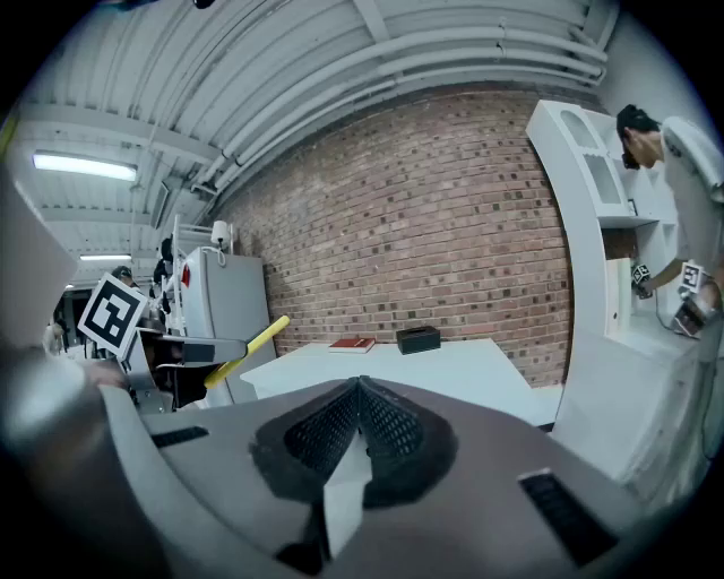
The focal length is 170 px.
Nearer to camera: the spot at pixel (395,357), or the spot at pixel (368,311)?
=> The spot at pixel (395,357)
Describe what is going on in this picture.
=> A gripper with dark textured fingers points into a room with a brick wall and a white table holding a dark box and a flat reddish item. On the right, a person in a dark cap stands by a white cabinet holding equipment with square black-and-white markers. On the left there is another marker, a yellow bar-shaped object and a grey fridge, under a white ceiling with pipes.
The spot @ (247,347) is how far from the camera?
=> 7.6 inches
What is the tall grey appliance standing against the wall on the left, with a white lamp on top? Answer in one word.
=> Refrigerator
Find the depth of the spot at pixel (276,173).
=> 51.9 inches
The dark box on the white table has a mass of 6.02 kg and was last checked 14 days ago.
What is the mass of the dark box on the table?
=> 6.02 kg
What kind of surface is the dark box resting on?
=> It is resting on a white tabletop.
I want the one farther from the camera, the spot at pixel (332,342) or the spot at pixel (422,364).
=> The spot at pixel (332,342)
